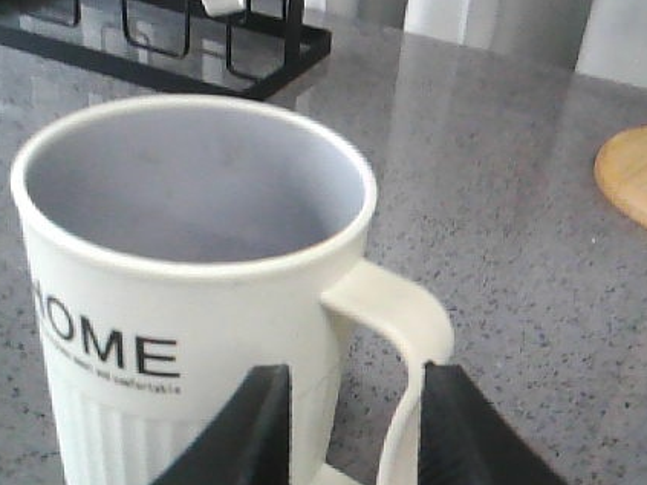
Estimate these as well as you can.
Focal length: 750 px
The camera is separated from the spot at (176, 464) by 3.3 inches.
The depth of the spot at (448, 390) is 4.0 inches.
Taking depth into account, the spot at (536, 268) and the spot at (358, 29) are 12.4 inches apart.
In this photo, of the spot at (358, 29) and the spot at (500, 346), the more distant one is the spot at (358, 29).
